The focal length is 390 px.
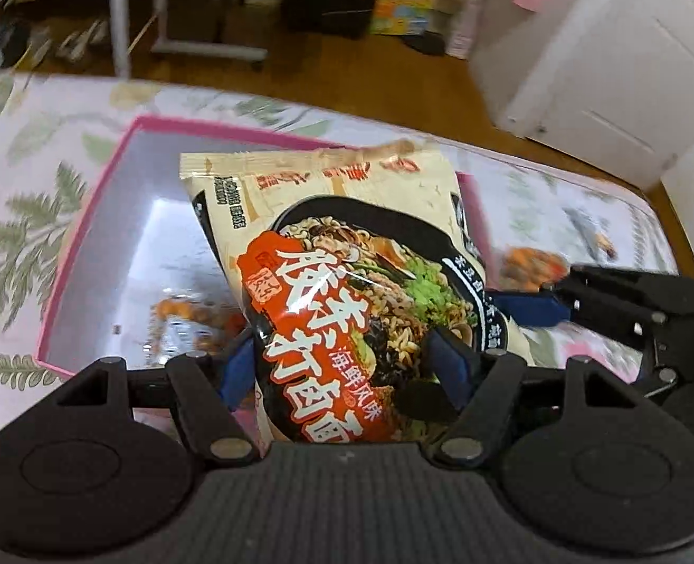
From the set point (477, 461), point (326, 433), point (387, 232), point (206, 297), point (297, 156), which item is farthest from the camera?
point (206, 297)

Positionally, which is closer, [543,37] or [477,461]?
[477,461]

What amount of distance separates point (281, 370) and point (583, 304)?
145 millimetres

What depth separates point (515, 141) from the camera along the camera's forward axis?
53.07 inches

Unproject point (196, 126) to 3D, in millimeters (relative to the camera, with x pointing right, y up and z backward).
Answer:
(-116, 117, -270)

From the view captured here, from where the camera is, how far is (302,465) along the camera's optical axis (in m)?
0.058

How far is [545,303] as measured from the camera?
186 millimetres

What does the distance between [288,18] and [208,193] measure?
1.444 meters

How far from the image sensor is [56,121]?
0.354m

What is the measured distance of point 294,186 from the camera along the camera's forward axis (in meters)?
0.180

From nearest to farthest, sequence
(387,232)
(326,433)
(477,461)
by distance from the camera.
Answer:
(477,461) → (326,433) → (387,232)

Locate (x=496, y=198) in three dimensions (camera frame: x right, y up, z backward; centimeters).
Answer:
(19.2, 10.4, -47.2)

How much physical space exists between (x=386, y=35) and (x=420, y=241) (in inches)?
65.33

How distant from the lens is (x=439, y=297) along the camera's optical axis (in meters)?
0.162

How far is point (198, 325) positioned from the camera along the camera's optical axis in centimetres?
28.6

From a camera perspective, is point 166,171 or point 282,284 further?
point 166,171

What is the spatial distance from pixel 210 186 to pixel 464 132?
4.212 feet

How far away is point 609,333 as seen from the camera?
0.159 metres

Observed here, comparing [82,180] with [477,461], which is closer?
[477,461]

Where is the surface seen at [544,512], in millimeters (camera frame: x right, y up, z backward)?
(28, -34, -44)

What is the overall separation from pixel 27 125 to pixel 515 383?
549 mm

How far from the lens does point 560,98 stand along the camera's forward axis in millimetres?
1175

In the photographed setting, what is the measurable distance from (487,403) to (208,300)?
0.283 meters
